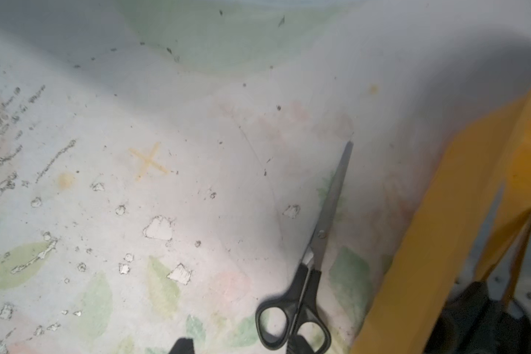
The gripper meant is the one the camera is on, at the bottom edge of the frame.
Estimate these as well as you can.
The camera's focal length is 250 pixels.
Distance from the end of the fingers to the long scissors at (295,302), please. A rough figure will do.

Around 10 centimeters to the long scissors at (295,302).

